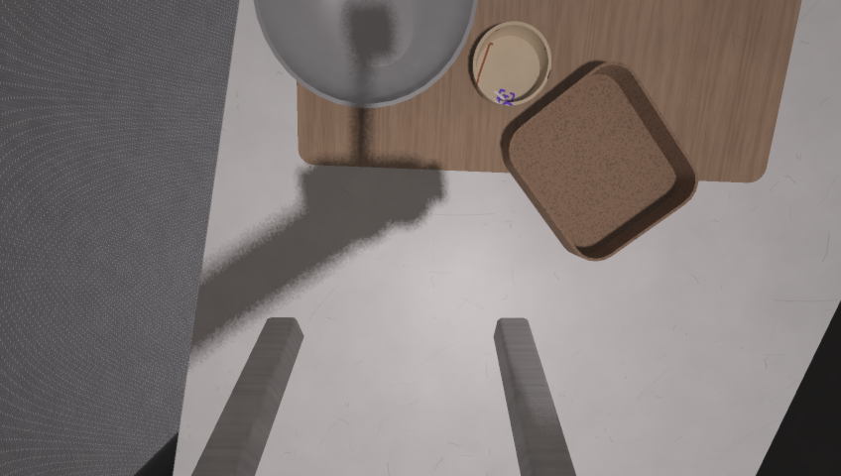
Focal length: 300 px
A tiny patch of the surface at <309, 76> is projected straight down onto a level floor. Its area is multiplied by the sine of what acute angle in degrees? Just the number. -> 24
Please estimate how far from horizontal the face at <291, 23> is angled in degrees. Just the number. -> 55
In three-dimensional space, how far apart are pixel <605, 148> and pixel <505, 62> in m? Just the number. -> 0.114
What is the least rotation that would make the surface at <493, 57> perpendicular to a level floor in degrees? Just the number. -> 90
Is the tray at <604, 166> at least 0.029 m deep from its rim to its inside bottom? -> no
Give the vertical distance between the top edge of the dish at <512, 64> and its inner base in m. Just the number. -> 0.012
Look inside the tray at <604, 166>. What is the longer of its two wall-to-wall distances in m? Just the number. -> 0.131
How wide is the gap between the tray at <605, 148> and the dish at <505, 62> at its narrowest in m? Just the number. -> 0.012
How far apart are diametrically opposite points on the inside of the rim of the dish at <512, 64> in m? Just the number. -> 0.058
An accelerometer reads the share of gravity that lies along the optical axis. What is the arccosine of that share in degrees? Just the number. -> 9
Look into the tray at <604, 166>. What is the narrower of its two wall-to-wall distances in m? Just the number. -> 0.112
